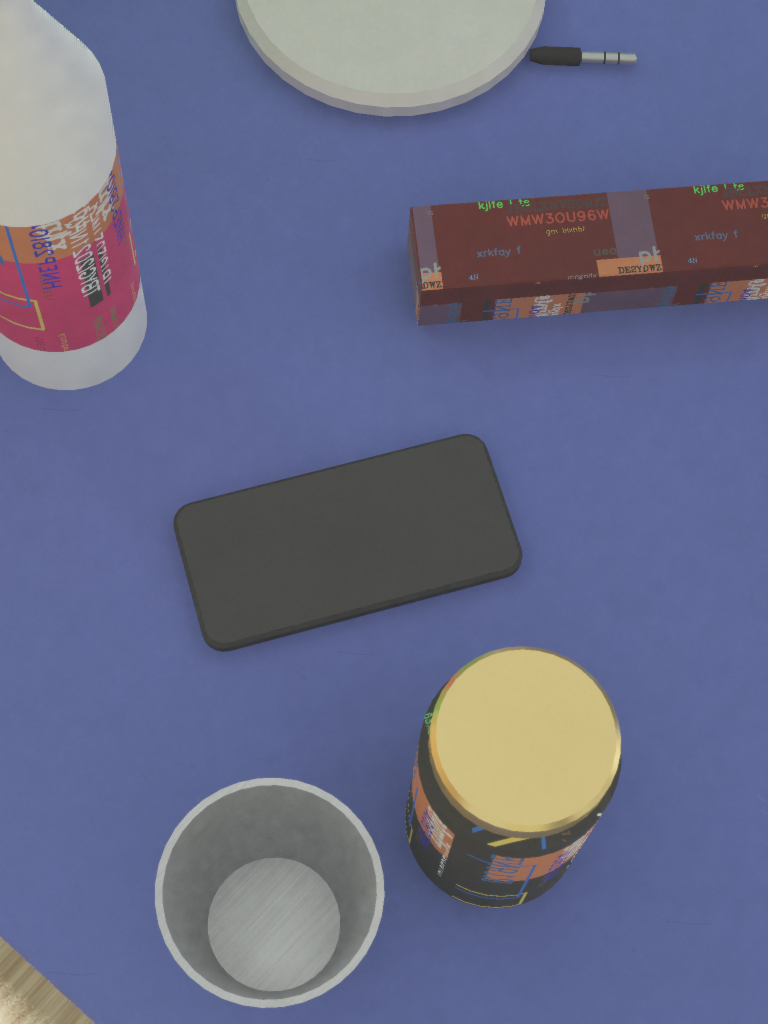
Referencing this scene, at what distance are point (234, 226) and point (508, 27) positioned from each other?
181 mm

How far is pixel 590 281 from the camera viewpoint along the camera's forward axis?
34.58 inches

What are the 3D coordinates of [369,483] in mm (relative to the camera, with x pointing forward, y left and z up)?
(860, 7, 13)

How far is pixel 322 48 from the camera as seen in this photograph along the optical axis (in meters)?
0.942

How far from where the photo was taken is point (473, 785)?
667 millimetres

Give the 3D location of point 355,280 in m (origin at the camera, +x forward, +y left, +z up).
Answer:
(0.911, 0.014, 0.116)

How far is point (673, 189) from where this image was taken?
89.5 centimetres

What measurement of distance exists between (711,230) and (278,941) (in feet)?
1.298

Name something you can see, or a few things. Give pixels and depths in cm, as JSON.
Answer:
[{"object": "phone", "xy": [346, 542], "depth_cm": 84.8}, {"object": "cup", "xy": [269, 892], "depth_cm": 78.9}]

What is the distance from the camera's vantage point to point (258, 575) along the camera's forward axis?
2.756 feet

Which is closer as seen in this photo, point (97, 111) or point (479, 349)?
point (97, 111)

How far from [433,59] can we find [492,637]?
0.310 metres

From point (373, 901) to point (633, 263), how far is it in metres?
0.340

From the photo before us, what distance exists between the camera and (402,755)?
81.8 cm

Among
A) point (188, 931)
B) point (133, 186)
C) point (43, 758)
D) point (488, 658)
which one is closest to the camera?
point (488, 658)

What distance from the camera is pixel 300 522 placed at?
2.791ft

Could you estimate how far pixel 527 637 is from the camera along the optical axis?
84.2 centimetres

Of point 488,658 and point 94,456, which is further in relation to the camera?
point 94,456
